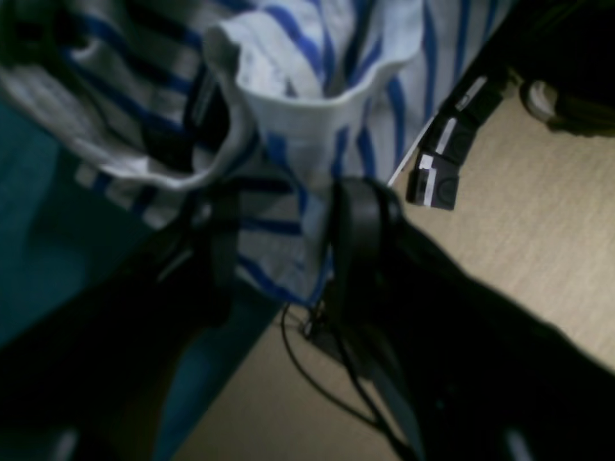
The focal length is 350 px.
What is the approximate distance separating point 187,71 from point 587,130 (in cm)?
117.2

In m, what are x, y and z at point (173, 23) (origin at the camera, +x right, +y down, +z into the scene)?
(-0.055, -0.084, 0.140)

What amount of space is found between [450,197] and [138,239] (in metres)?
0.93

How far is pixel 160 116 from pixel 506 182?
3.543 feet

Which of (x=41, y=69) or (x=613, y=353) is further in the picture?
(x=613, y=353)

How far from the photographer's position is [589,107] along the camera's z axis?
87.5 centimetres

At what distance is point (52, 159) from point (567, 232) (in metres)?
1.23

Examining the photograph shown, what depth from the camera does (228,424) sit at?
962 millimetres

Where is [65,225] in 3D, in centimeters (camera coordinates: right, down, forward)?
(-13.8, -0.3, 19.3)

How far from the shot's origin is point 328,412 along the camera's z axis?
3.192 feet

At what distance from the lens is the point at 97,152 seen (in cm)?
13.8

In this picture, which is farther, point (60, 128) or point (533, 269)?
point (533, 269)

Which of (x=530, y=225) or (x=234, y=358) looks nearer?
(x=234, y=358)

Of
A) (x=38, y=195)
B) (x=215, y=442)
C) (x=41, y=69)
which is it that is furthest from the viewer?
(x=215, y=442)

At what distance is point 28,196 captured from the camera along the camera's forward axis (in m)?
0.19

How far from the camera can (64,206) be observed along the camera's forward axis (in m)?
0.19

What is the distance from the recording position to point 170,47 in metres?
0.14

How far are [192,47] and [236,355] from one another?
159mm

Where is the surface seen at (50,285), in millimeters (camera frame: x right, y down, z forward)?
(-146, 32, 192)

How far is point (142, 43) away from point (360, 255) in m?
0.13

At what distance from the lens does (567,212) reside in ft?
3.38

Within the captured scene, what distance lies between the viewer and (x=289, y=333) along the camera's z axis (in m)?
0.97

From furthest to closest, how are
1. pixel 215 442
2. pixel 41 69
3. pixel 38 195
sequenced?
pixel 215 442 > pixel 38 195 > pixel 41 69
